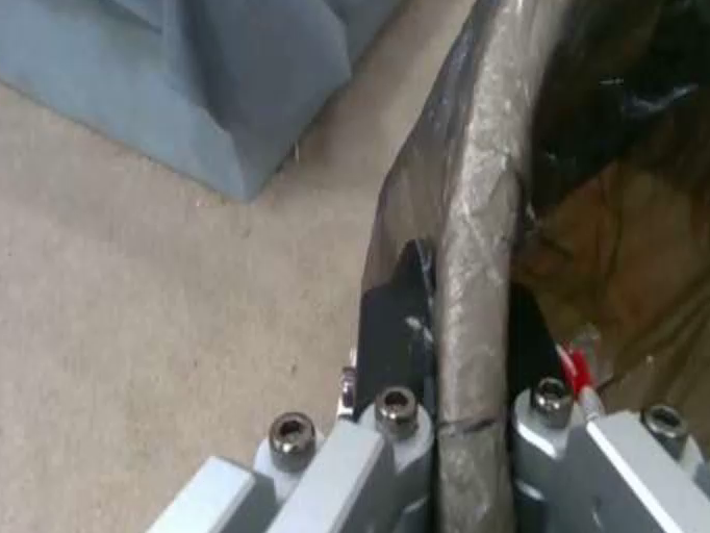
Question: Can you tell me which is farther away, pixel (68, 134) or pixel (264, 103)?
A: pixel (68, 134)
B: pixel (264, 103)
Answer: A

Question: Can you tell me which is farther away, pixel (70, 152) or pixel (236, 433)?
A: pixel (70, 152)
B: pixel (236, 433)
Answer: A

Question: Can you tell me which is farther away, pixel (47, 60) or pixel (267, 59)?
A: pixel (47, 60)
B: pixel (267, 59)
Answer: A

